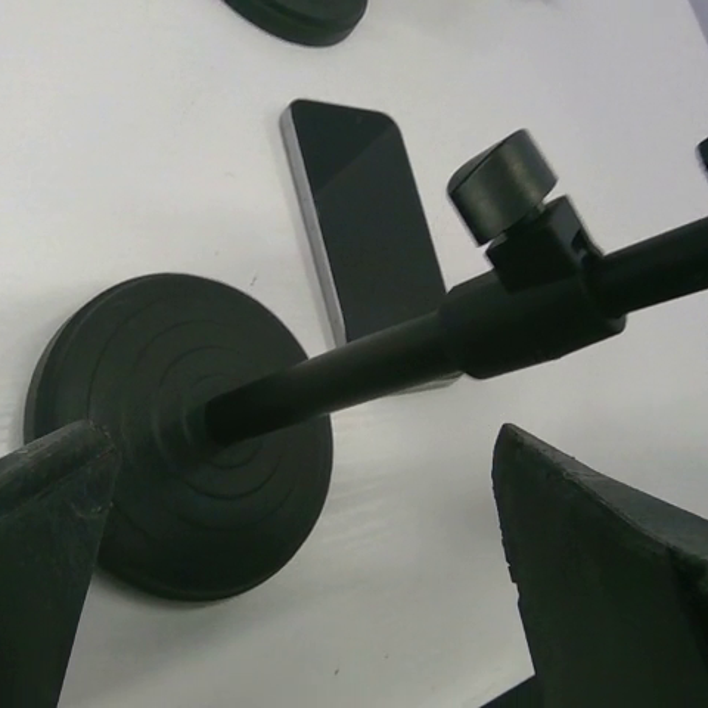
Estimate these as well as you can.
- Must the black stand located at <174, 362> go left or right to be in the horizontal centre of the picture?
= right
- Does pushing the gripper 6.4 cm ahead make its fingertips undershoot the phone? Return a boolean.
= true
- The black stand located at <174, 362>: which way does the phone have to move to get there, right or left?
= left
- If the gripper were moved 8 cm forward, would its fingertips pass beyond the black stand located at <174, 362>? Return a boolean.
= true
